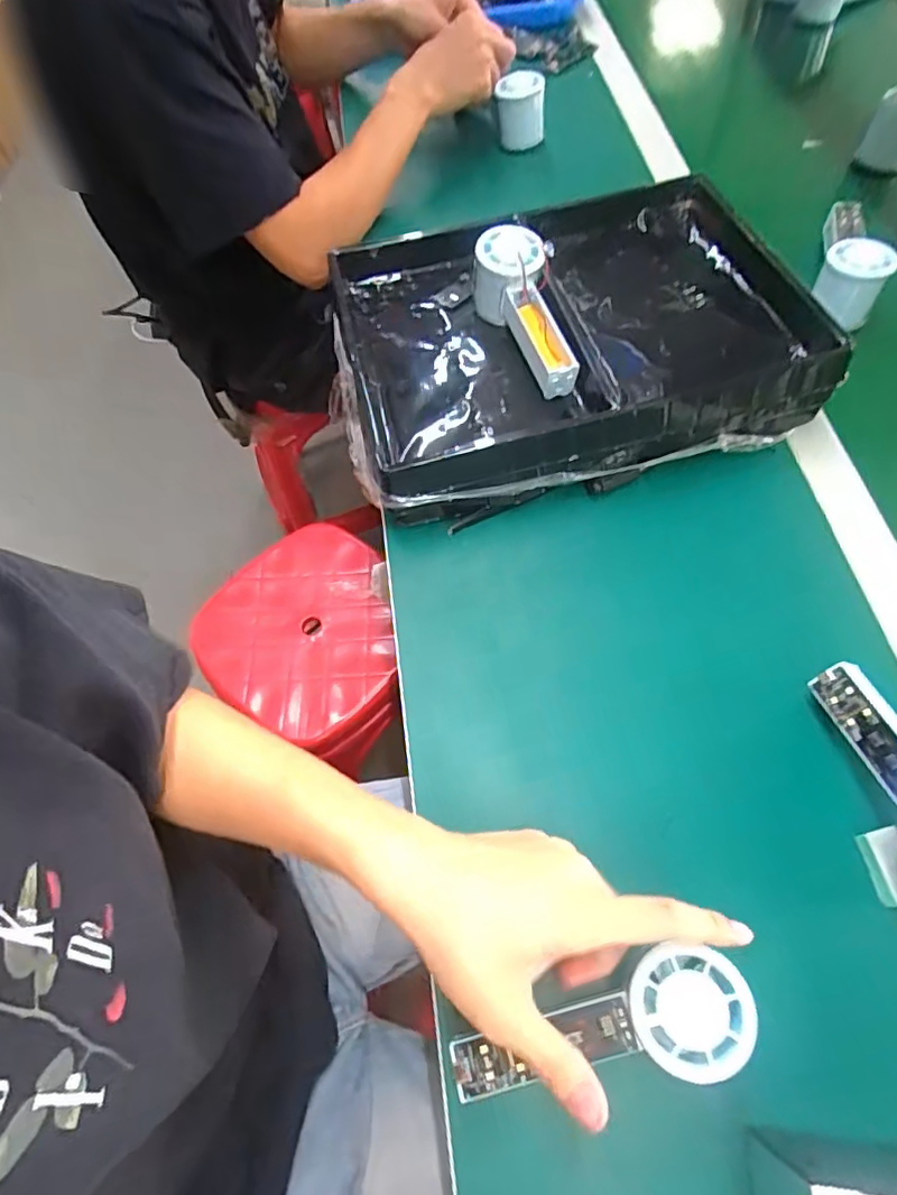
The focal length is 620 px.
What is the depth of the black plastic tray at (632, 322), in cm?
55.3
